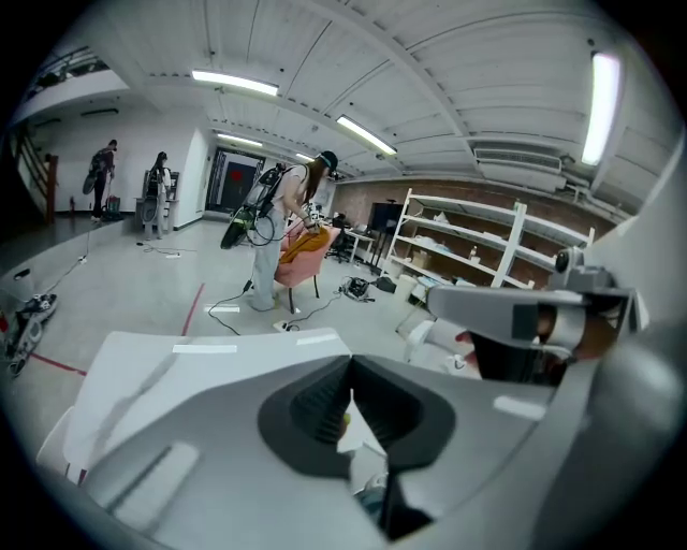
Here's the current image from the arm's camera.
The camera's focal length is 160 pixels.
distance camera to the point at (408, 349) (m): 0.78
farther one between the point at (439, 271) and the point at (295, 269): point at (439, 271)
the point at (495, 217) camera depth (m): 1.94
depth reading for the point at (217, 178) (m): 4.24
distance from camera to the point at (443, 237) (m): 2.83
